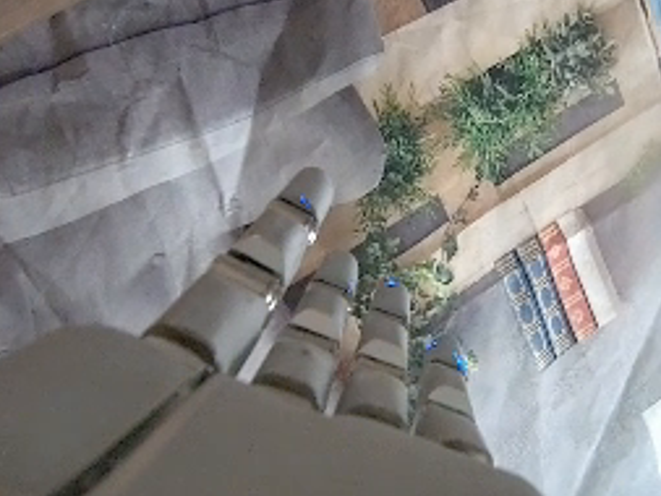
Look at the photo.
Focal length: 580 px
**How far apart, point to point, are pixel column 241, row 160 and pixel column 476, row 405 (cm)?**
35.9 cm

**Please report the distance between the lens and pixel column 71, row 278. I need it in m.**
0.553 m

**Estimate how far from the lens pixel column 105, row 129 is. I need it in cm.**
55.6 cm

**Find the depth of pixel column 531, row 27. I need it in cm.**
65.1 cm

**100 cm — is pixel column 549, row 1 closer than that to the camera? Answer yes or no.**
yes

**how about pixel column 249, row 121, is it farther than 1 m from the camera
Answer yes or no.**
no

